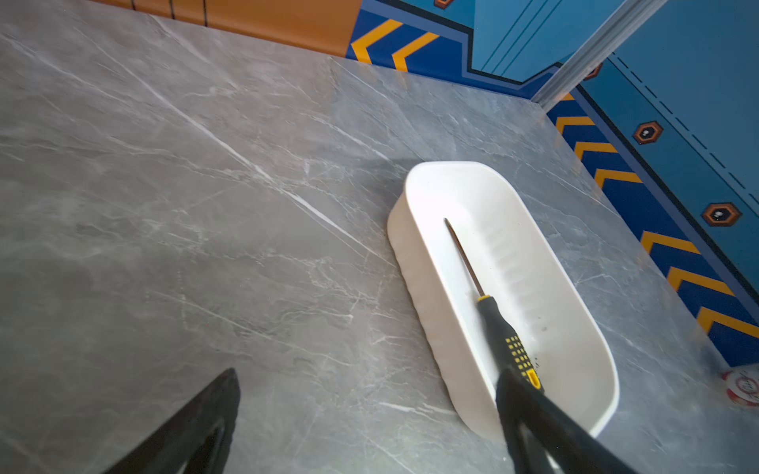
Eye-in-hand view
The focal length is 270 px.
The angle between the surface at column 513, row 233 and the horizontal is 80 degrees.
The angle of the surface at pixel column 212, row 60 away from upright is 90 degrees.
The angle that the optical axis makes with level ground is 51 degrees.
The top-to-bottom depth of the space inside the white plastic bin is 6 cm.
